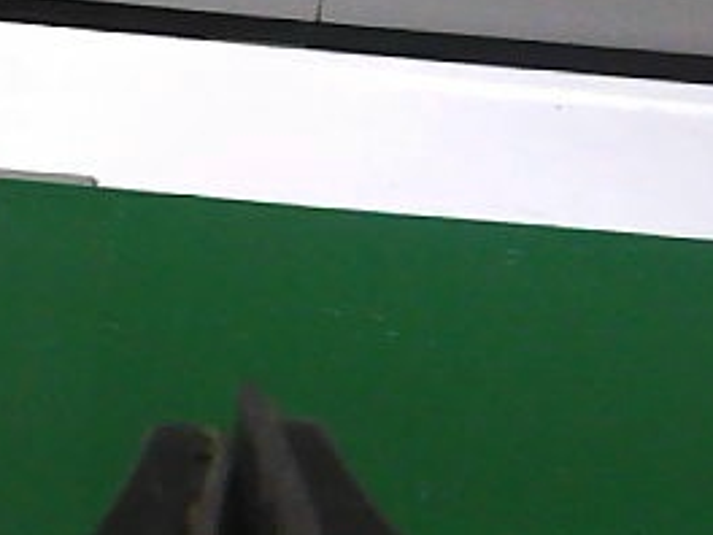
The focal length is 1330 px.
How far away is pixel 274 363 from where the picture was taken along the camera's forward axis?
0.359 meters

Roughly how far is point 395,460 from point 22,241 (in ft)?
0.398

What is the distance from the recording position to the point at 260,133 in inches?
20.74

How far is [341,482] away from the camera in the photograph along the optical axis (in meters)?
0.100

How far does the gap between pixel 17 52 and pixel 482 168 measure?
0.195 meters

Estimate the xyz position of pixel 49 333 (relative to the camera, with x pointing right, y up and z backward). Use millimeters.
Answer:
(-82, -18, -352)

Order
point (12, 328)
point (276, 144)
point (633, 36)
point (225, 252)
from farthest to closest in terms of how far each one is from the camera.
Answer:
1. point (633, 36)
2. point (276, 144)
3. point (225, 252)
4. point (12, 328)

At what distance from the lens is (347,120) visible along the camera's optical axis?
542 mm

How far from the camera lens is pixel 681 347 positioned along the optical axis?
1.281 ft

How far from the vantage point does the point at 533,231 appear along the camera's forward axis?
1.349ft

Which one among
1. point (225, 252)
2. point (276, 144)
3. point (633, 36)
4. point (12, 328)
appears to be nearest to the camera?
point (12, 328)

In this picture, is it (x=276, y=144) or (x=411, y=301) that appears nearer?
(x=411, y=301)

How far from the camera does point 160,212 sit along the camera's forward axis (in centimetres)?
38.9

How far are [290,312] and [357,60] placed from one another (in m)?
0.223

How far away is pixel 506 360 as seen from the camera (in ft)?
1.228

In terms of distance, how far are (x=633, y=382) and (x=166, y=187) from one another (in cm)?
19.8

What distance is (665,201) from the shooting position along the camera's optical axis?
0.542m

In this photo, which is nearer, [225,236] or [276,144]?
[225,236]

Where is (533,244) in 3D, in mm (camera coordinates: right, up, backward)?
(53, 7, -407)

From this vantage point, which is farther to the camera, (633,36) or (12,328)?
(633,36)

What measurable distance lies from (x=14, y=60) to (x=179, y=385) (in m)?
0.233

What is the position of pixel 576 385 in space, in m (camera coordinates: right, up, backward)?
(0.059, -0.032, -0.373)

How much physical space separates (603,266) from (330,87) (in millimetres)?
186
